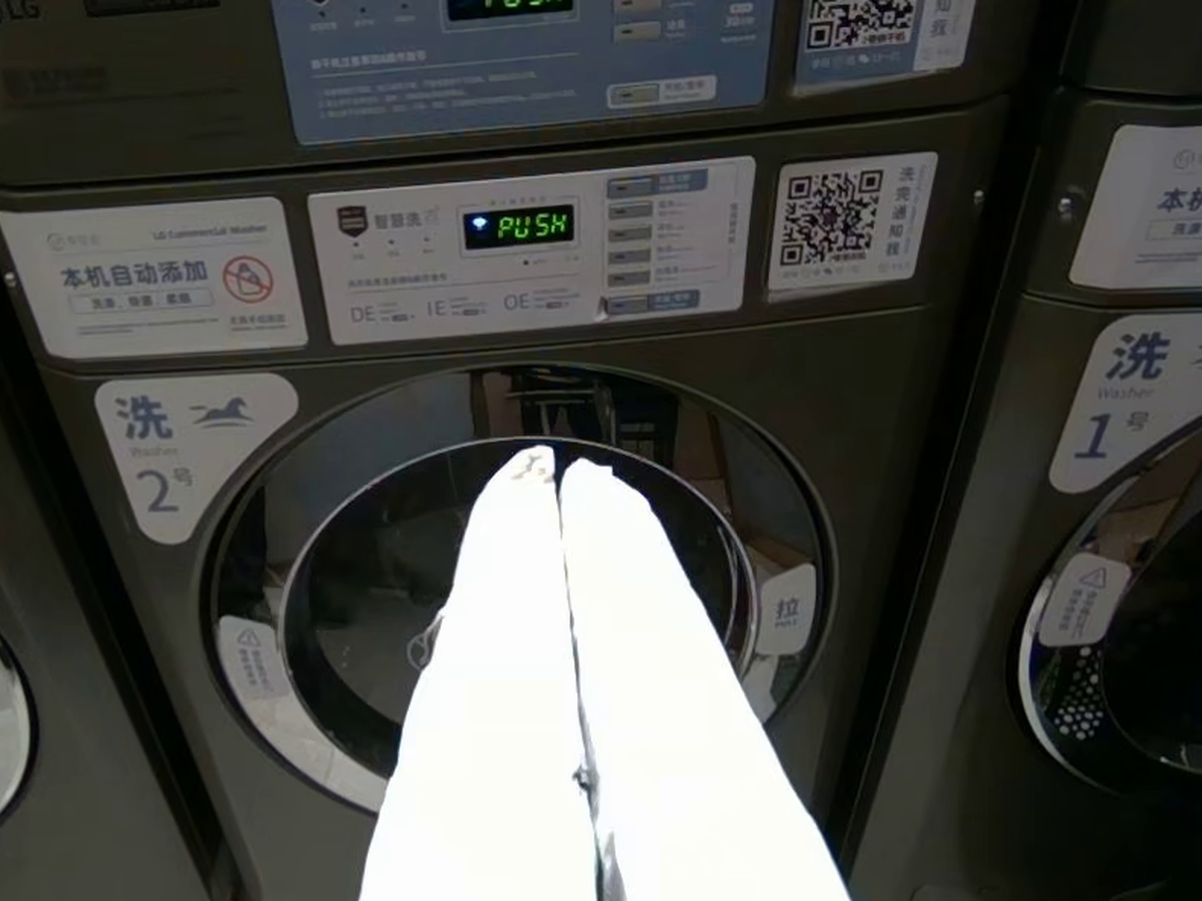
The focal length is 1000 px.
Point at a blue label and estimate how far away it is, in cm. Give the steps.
Position in the image: (400, 70)
Endpoints: (286, 72), (766, 72)
Size in pixels = 766 - 286 = 480 px
Physical size ≈ 28.2 cm
Depth = focal length * physical size / size in pixels = 1000 * 28.2 / 480 = 58.8 cm
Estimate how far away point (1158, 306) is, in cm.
67.2
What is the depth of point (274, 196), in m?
0.623
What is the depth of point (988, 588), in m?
0.852
